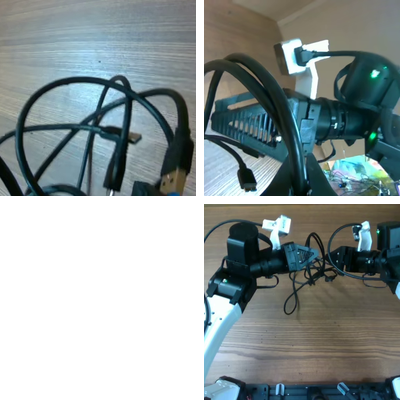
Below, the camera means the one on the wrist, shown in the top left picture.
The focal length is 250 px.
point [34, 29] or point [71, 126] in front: point [71, 126]
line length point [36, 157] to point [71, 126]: 83 mm
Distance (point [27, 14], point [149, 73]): 283 mm
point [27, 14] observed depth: 477 mm
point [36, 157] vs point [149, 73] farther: point [36, 157]
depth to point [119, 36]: 355 mm
